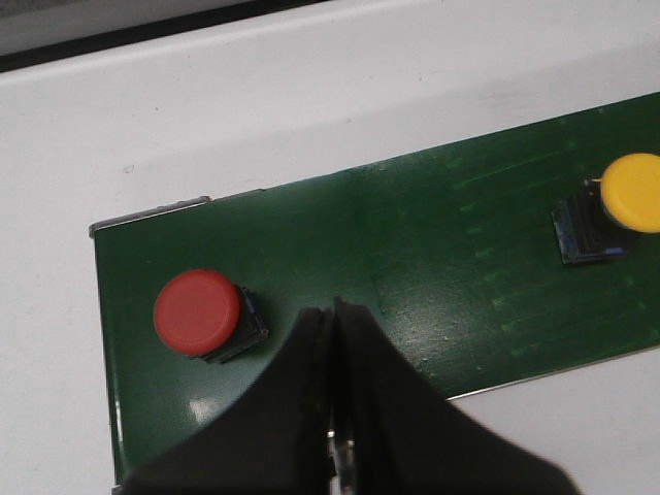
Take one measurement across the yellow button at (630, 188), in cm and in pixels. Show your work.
True span ~ 3.8 cm
Endpoints: (630, 155), (630, 228)
Apparent span = 228 - 155 = 73 px
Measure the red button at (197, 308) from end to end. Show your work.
True span ~ 4.1 cm
Endpoints: (177, 350), (216, 272)
Apparent span = sqrt((216 - 177)**2 + (350 - 272)**2) = 87 px
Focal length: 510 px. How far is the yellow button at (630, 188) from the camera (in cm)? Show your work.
Distance from the camera = focal length * true span / apparent span = 510 * 3.8 / 73 = 26.5 cm
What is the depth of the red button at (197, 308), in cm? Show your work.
Distance from the camera = focal length * true span / apparent span = 510 * 4.1 / 87 = 24.0 cm
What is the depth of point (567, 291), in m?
0.291
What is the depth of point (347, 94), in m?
0.417
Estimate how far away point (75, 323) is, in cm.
37.6
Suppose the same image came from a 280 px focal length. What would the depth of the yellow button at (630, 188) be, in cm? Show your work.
Distance from the camera = focal length * true span / apparent span = 280 * 3.8 / 73 = 14.6 cm
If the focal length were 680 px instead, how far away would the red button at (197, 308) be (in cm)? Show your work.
Distance from the camera = focal length * true span / apparent span = 680 * 4.1 / 87 = 32.0 cm
